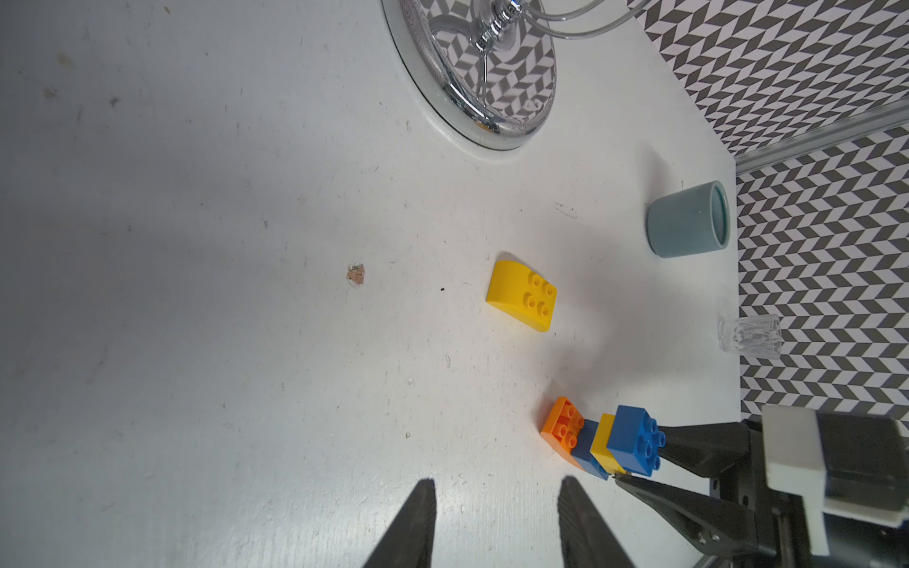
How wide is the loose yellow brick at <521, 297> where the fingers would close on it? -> I'd estimate 36 mm.
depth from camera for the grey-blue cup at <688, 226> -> That's 382 mm.
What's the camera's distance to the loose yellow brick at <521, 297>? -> 241 mm, roughly.
